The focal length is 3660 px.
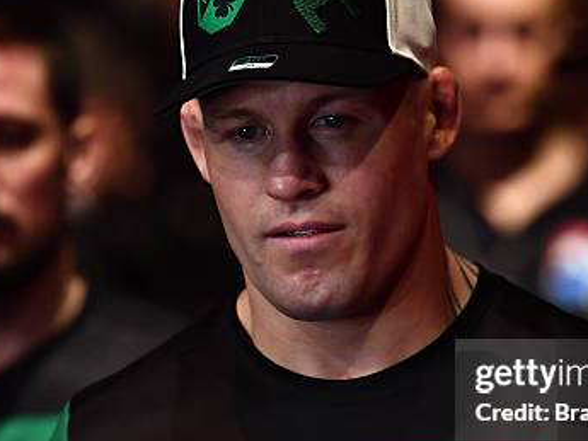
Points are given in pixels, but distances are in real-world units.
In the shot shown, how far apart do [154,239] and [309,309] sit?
4697mm

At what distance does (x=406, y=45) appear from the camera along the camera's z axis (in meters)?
5.34

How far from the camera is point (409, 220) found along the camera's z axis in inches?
215

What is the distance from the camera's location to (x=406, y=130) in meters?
5.41

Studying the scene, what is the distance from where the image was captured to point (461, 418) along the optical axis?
5548mm

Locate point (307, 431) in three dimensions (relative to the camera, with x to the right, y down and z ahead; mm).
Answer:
(21, 321, 5555)

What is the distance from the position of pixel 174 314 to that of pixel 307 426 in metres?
2.22

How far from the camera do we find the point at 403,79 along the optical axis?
5354 millimetres

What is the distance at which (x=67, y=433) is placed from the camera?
19.0 ft

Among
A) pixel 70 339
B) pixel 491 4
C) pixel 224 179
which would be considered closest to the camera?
pixel 224 179

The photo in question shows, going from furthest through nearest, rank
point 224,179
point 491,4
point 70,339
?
1. point 491,4
2. point 70,339
3. point 224,179

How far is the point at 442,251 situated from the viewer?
566 centimetres

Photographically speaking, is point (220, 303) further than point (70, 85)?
No

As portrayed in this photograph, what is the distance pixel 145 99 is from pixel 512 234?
3.85 ft

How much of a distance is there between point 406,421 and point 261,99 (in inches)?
23.0

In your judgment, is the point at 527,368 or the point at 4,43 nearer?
the point at 527,368

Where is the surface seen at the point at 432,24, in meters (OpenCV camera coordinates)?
(0.21, -0.30, 5.53)

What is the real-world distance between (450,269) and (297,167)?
535 mm

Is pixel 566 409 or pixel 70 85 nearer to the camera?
pixel 566 409

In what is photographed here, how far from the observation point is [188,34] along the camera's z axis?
5415 millimetres

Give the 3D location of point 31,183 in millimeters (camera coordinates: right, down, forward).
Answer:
(-561, -80, 7851)

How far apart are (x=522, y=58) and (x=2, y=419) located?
3730mm

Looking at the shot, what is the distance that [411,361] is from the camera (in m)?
5.57
